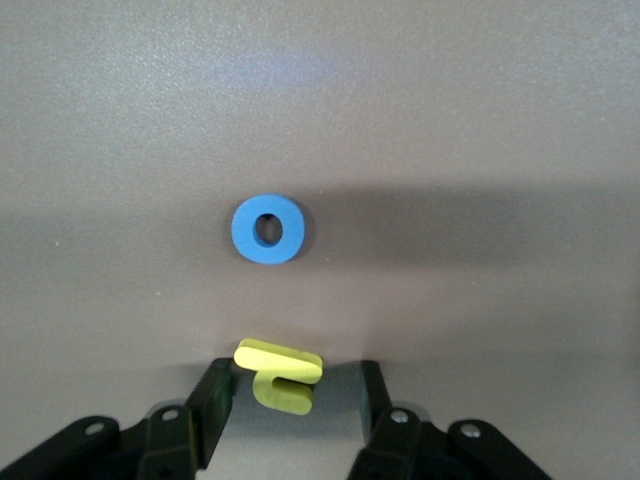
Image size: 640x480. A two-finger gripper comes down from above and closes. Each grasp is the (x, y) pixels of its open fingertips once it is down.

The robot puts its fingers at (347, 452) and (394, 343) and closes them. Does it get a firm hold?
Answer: No

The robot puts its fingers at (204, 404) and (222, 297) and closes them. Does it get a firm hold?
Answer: No

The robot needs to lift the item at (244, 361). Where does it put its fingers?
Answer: [[263, 419], [290, 321]]

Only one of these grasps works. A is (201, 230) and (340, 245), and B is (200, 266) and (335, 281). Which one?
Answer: A

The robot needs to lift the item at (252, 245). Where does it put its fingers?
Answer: [[216, 185], [323, 264]]

